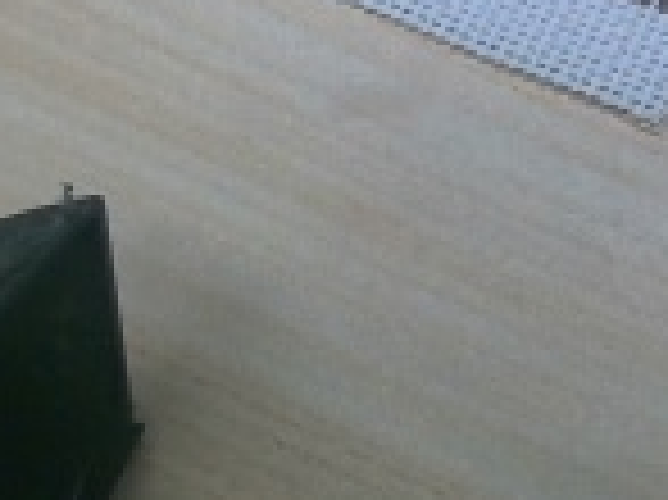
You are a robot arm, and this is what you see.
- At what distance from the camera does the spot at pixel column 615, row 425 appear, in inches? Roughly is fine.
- 4in
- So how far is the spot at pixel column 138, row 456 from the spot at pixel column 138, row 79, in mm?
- 44mm
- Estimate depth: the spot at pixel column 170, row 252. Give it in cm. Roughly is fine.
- 11cm
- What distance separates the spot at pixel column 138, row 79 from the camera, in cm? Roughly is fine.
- 12cm
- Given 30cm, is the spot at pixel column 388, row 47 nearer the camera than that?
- yes
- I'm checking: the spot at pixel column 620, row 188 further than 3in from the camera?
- yes
